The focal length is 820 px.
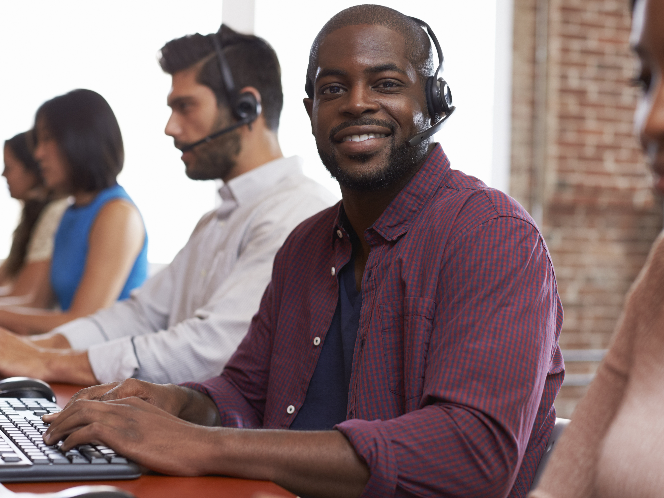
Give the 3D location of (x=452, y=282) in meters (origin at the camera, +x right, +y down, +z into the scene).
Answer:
(0.17, 0.05, 1.17)

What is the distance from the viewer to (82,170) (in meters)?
3.04

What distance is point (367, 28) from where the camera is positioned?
1.40 m

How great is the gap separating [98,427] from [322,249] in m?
0.59

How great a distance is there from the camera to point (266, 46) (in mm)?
2437

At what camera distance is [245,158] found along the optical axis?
2343 millimetres

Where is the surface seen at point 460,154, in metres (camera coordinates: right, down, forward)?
(0.65, -0.48, 4.13)

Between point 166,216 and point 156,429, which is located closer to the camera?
point 156,429

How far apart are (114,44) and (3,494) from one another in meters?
3.22

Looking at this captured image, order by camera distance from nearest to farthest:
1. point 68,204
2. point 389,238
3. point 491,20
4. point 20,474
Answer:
point 20,474, point 389,238, point 68,204, point 491,20

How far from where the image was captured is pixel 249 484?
3.29ft

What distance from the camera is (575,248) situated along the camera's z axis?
4105mm

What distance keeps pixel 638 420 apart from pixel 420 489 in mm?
361

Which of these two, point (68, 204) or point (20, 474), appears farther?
point (68, 204)

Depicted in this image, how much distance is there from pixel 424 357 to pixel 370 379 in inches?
3.9

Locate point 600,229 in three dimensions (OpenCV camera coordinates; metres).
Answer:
(1.35, -0.10, 4.14)

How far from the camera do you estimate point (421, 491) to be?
105 cm

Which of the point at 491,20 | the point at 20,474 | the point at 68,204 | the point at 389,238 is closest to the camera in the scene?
the point at 20,474

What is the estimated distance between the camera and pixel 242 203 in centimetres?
223

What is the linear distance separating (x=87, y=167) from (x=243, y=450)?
2237 millimetres

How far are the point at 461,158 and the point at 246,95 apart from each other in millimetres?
1996

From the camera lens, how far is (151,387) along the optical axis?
1.32 m
